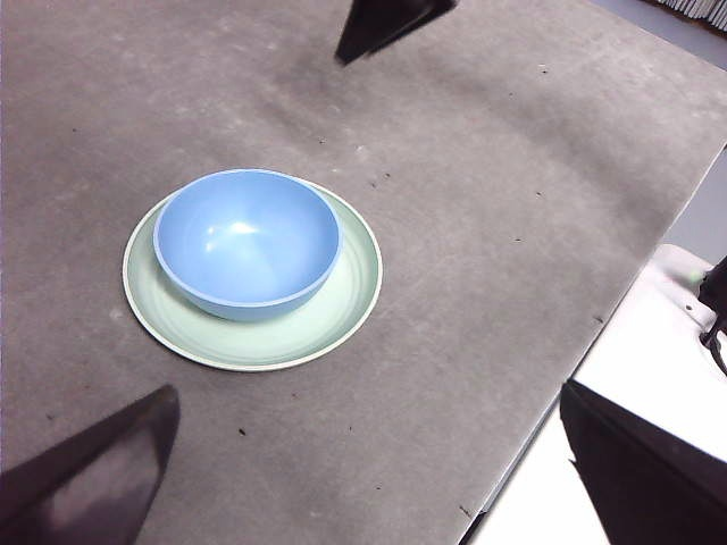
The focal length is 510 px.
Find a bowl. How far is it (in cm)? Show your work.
Position in the image: (245, 243)
Opposite edges: (190, 183), (307, 300)
Size in pixels = √((307 - 190)² + (300 - 183)²) = 165 px
Actual size ≈ 13.2 cm
Distance from the camera = focal length × actual size / size in pixels = 510 × 13.2 / 165 = 40.8 cm
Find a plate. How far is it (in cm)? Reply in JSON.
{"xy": [348, 288], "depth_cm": 43.1}
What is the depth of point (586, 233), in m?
0.534
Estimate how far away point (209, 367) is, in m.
0.378
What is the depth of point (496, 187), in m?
0.554
